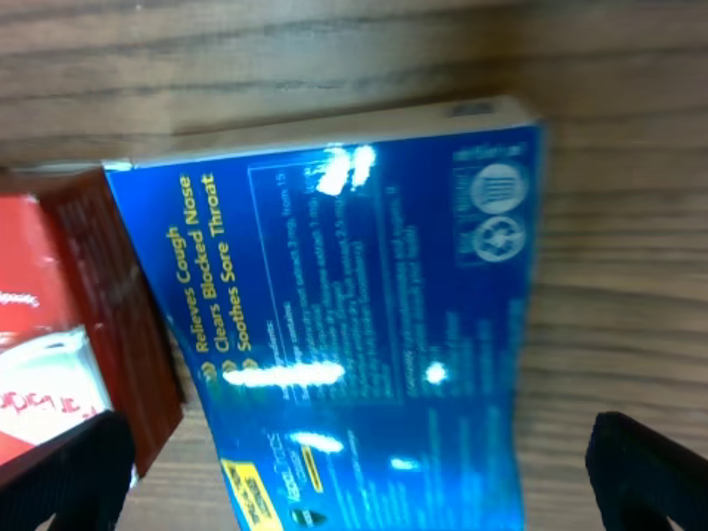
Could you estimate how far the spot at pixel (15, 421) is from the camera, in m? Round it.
The depth is 0.13 metres.
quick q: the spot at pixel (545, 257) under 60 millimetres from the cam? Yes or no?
No.
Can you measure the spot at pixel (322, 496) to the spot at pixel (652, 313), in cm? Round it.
10 centimetres or so.
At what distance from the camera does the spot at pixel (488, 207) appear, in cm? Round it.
About 9 centimetres from the camera.
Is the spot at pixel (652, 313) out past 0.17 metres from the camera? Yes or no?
No.
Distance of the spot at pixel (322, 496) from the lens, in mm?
Roughly 125 millimetres.
